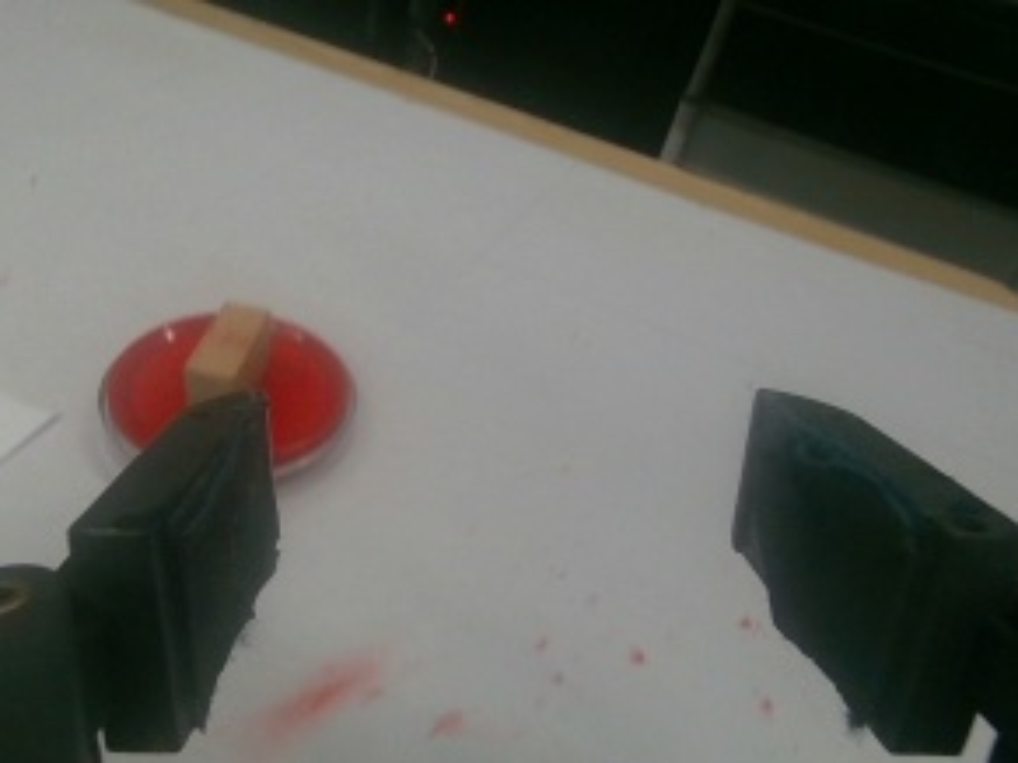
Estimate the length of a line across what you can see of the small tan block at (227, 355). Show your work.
Actual span ≈ 2.1 cm
Opposite edges: (195, 351), (265, 361)
Span in pixels = sqrt((265 - 195)^2 + (361 - 351)^2) = 71 px
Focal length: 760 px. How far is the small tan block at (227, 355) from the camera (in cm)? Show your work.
Depth = focal length * actual span / span in pixels = 760 * 2.1 / 71 = 22.5 cm
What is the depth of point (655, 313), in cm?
35.0
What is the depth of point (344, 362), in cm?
28.7
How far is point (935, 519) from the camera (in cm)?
6.7
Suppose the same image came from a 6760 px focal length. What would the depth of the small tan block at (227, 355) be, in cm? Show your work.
Depth = focal length * actual span / span in pixels = 6760 * 2.1 / 71 = 199.9 cm
